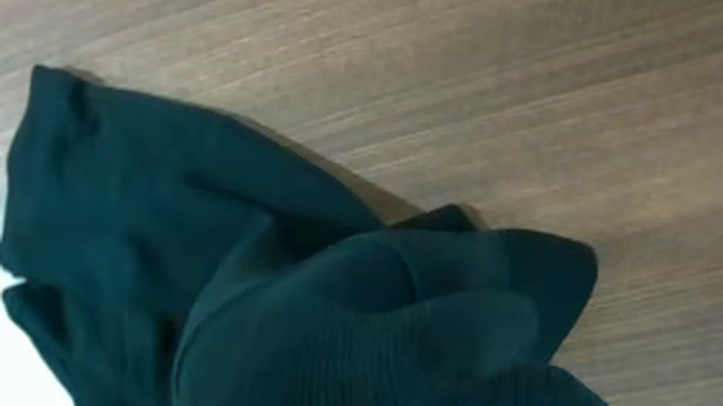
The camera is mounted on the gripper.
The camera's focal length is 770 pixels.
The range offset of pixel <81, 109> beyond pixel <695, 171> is 0.104 metres.
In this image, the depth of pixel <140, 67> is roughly 0.529 metres.
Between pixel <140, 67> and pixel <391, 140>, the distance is 0.188 metres.
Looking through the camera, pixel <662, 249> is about 0.419 metres away.
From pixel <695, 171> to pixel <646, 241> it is 0.047 metres.
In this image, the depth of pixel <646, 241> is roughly 0.422 metres.
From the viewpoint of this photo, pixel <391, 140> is 0.472 metres away.
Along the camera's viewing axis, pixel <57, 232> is 0.508 metres out.
